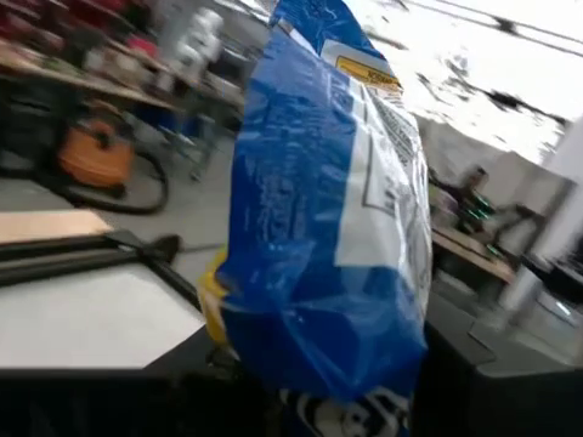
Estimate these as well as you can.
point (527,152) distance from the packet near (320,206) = 4.27 m
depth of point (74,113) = 2.64 m
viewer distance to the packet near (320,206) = 0.06 m
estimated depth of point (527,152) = 3.68 m
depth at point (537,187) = 3.33 m
